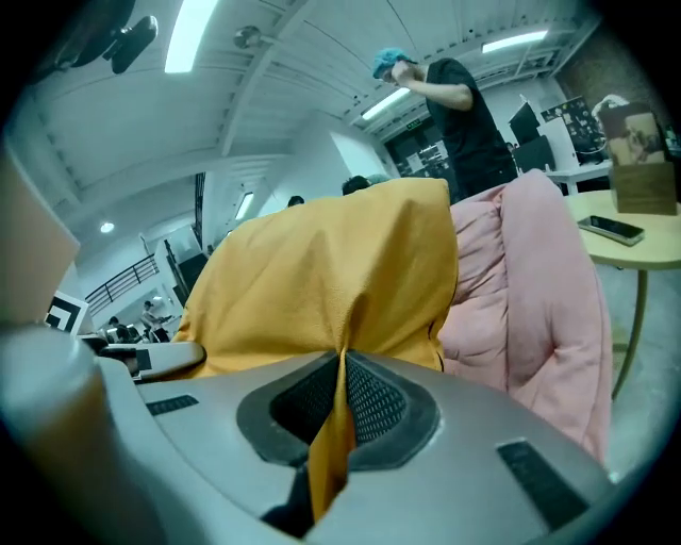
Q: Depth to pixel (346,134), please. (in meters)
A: ~2.28 metres.
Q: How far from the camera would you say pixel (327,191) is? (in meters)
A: ~2.42 metres.
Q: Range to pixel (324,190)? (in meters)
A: ~2.44 metres.
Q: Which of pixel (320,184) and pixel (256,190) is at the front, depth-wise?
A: Pixel (320,184).
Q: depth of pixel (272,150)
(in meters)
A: ~2.21 metres.
